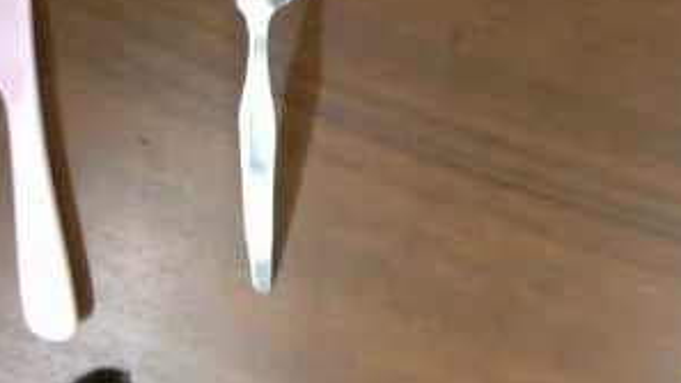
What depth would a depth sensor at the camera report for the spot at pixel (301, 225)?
about 238 millimeters

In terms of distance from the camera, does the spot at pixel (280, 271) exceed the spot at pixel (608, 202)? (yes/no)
yes

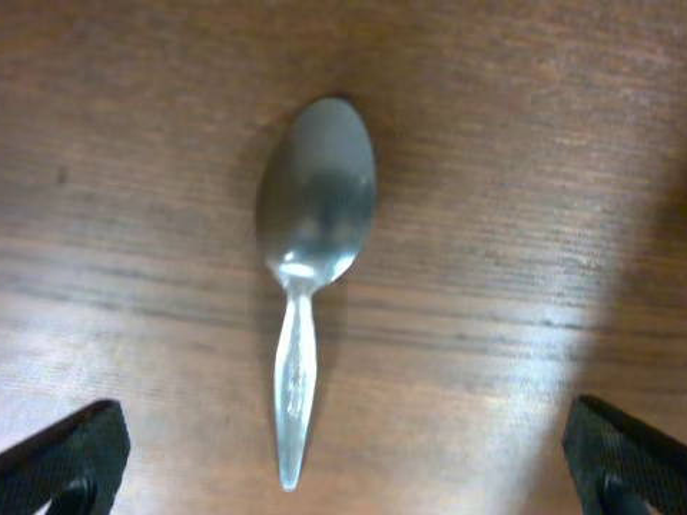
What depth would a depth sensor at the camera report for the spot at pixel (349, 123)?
about 109 millimeters

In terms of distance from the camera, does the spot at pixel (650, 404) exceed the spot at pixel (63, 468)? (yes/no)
yes

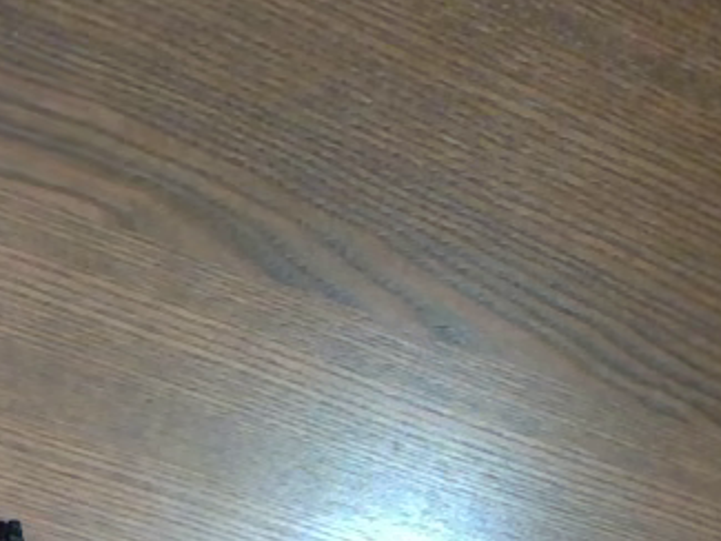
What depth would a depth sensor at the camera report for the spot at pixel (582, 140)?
about 199 millimeters

